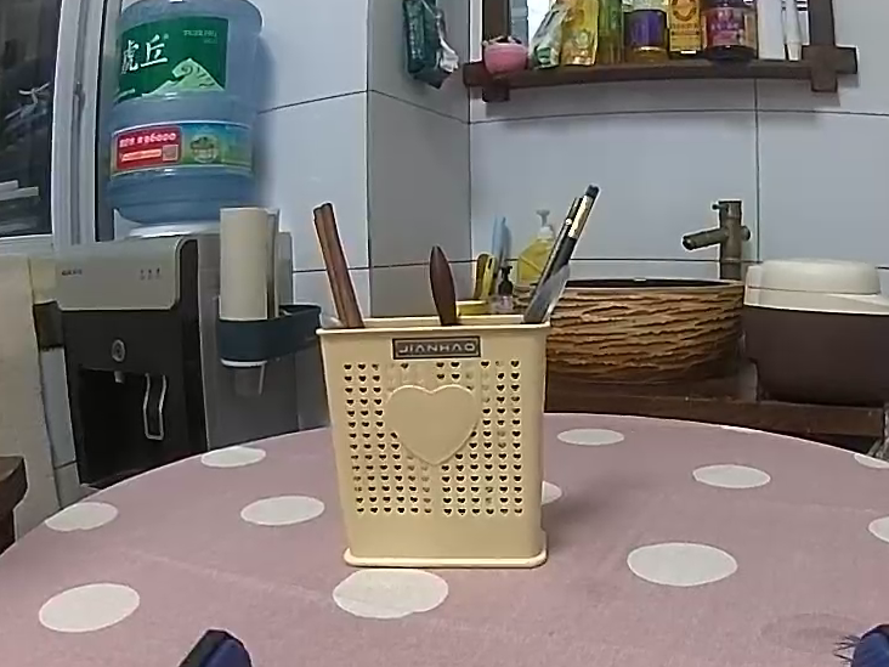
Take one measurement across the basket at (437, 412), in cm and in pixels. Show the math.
Real span ≈ 13.1 cm
Edges: (333, 441), (541, 441)
Span in the image = 541 − 333 = 208 px
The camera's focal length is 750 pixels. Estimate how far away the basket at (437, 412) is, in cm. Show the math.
Distance = focal length × real span ÷ span in the image = 750 × 13.1 ÷ 208 = 47.2 cm
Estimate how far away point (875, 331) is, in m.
0.890
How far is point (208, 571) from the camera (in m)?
0.459
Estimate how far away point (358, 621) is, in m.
0.402
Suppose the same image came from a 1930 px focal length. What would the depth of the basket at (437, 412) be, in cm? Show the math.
Distance = focal length × real span ÷ span in the image = 1930 × 13.1 ÷ 208 = 121.6 cm
